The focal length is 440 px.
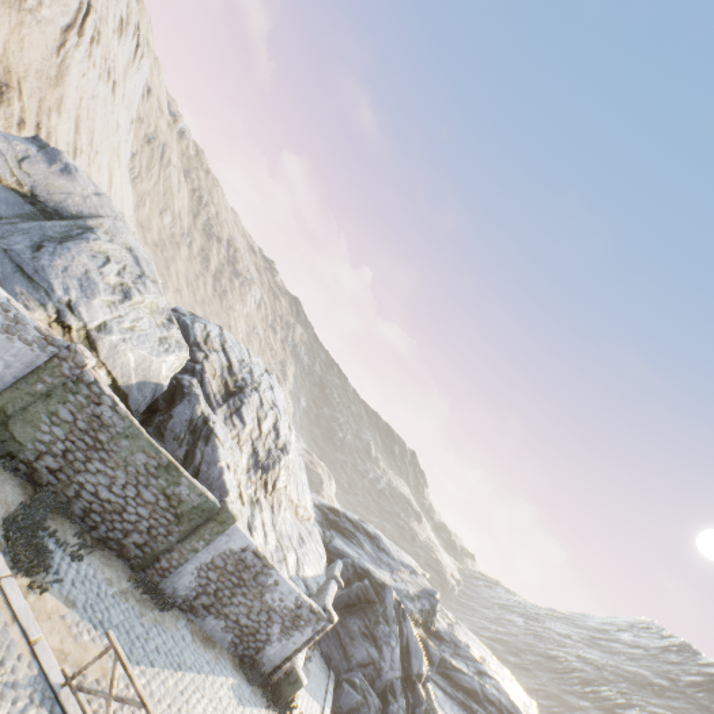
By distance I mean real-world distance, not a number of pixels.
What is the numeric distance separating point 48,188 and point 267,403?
1437 cm

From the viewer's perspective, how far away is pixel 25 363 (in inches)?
424

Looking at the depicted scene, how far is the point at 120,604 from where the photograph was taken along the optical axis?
11.1 metres

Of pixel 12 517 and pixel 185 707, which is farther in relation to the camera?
pixel 185 707

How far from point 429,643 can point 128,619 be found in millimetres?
25229

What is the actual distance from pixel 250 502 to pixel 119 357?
30.4 ft

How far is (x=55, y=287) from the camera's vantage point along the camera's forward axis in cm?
1197

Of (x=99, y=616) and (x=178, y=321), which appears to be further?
(x=178, y=321)

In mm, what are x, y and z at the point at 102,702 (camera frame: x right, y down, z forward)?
(-5236, 7106, 8609)

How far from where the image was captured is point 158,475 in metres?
12.4

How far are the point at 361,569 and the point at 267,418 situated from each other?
11684mm

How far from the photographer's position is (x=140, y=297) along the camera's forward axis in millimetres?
15374

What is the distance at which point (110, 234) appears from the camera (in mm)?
16467

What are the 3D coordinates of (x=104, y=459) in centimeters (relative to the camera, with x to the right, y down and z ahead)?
(-704, 285, 1182)

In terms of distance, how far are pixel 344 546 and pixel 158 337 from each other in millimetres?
21590

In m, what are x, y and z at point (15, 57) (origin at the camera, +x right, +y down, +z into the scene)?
(-20.42, -17.81, 25.97)

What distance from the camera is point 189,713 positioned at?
418 inches

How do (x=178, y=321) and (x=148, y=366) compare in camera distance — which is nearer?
(x=148, y=366)

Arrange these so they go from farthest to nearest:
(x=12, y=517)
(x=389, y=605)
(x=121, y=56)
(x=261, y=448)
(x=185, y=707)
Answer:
(x=121, y=56)
(x=389, y=605)
(x=261, y=448)
(x=185, y=707)
(x=12, y=517)

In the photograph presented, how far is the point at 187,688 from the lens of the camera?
11.2 meters

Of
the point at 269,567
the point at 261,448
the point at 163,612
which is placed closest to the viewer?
the point at 163,612

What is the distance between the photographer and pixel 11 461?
1100 centimetres

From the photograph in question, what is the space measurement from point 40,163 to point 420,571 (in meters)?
34.4
